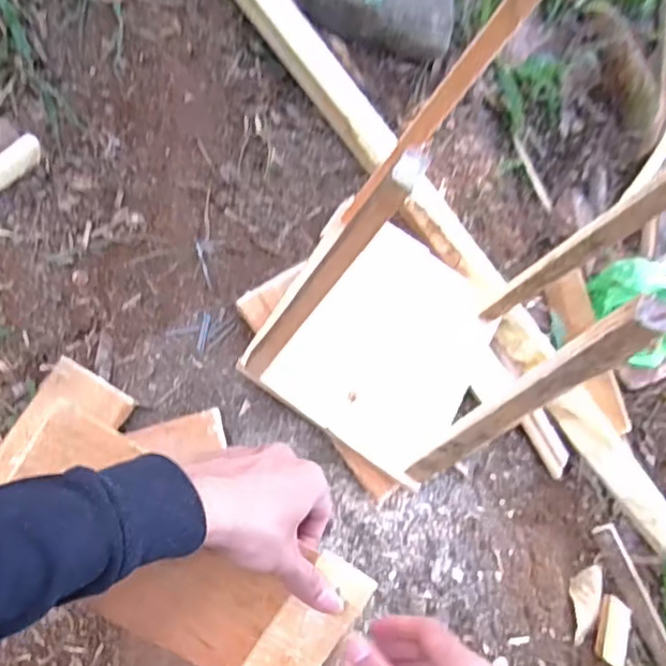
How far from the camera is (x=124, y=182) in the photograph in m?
0.736

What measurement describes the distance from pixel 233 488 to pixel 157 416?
33.0 cm

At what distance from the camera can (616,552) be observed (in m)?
0.814

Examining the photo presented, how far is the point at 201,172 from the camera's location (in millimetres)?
744

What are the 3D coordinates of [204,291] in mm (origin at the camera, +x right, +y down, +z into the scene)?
(-139, -42, 712)

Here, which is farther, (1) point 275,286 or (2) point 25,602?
(1) point 275,286

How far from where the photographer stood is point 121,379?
26.45 inches

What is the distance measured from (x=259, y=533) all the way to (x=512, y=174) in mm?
713

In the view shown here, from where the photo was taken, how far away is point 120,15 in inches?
29.23

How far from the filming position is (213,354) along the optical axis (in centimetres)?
68.8

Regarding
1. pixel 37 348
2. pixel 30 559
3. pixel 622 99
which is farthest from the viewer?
pixel 622 99

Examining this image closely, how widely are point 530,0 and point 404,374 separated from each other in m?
0.330

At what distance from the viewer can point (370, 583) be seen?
43.8 cm

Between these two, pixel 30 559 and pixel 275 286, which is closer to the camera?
pixel 30 559

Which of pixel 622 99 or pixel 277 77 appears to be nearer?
pixel 277 77

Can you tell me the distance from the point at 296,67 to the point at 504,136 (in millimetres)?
304

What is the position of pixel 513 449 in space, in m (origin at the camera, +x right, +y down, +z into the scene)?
(0.208, 0.143, 0.820)

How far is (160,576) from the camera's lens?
1.295 feet

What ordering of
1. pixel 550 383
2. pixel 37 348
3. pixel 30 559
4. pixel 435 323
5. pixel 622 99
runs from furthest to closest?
pixel 622 99 > pixel 435 323 > pixel 37 348 > pixel 550 383 > pixel 30 559

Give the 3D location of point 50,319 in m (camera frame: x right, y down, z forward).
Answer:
(-0.304, -0.015, 0.691)

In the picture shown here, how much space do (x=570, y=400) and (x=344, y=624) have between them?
49.2cm

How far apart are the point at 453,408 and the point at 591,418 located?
210 millimetres

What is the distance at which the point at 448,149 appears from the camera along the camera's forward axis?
848mm
